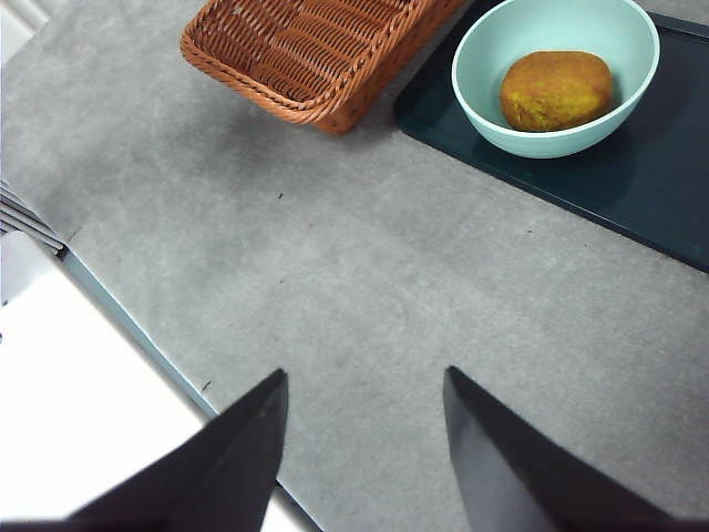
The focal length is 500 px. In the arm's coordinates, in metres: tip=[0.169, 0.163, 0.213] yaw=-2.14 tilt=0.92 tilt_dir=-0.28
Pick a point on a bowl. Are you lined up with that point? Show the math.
Bowl: pixel (484, 55)
Spot straight below the gripper: (482, 471)
Offset right in the image ≈ 0.038 m
Offset up in the image ≈ 0.260 m
Image right, in the arm's axes = (cos(yaw), sin(yaw)) = (cos(-2.14), sin(-2.14)) = (-0.539, -0.842)
Image up, in the arm's axes = (-sin(yaw), cos(yaw)) = (0.842, -0.539)
Move = offset right · image right + offset up · image up = 0.038 · (-0.539, -0.842) + 0.260 · (0.842, -0.539) = (0.198, -0.172) m
New position = tip + move = (0.169, 0.163) + (0.198, -0.172) = (0.367, -0.009) m
Length of the move = √(0.198² + (-0.172)²) = 0.262 m
Lined up (within 0.02 m)? 0.262 ≥ 0.02, so no
